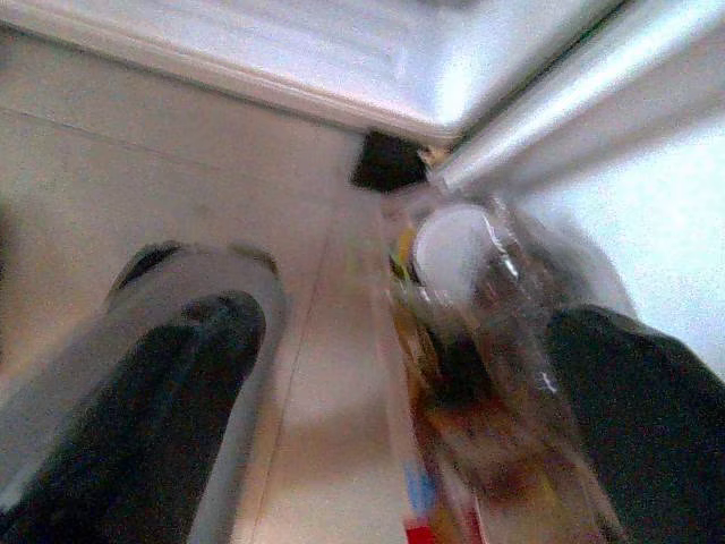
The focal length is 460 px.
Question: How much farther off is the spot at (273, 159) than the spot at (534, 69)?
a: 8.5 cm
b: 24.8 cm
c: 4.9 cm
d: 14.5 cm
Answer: b

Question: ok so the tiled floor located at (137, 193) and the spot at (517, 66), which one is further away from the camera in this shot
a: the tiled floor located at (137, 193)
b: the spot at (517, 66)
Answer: a

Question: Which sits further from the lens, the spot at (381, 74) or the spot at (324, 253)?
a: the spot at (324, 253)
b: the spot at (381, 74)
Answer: a

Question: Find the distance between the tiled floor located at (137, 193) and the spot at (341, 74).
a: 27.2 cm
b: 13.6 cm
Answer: a

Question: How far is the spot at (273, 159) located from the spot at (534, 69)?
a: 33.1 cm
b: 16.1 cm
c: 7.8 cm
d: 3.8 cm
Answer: a

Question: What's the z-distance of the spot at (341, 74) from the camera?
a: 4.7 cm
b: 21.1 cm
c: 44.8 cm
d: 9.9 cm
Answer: c

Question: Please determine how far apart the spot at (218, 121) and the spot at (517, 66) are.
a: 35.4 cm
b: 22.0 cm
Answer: a

